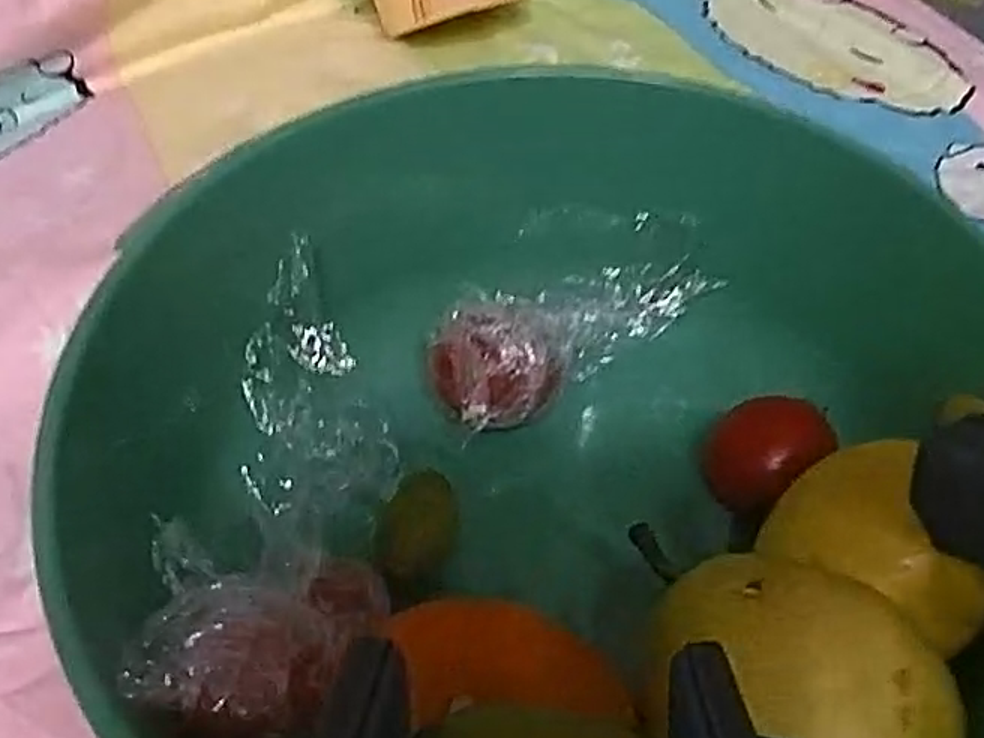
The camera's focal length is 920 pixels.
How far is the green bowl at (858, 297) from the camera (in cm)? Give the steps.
Real span ≈ 14.7 cm
Edge pixels: (423, 81), (626, 663)
Span in the image = √((626 - 423)² + (663 - 81)²) = 616 px
Distance from the camera = focal length × real span / span in the image = 920 × 14.7 / 616 = 22.0 cm
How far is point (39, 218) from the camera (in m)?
0.290
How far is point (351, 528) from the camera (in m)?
0.212
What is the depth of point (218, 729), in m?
0.133
